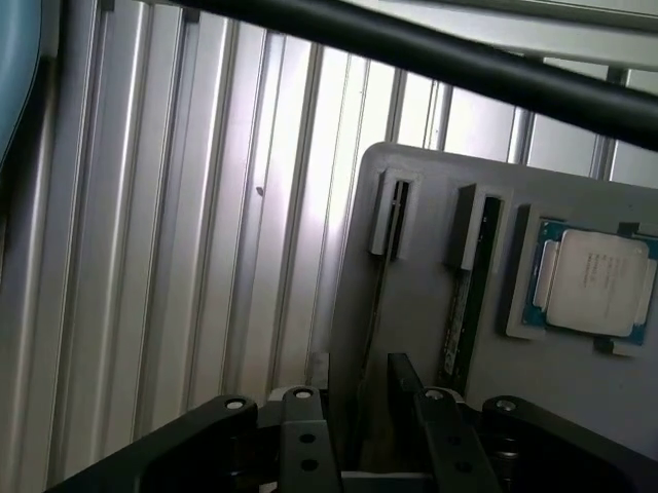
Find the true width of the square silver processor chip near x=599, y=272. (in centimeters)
3.9

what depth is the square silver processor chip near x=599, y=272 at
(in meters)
0.169

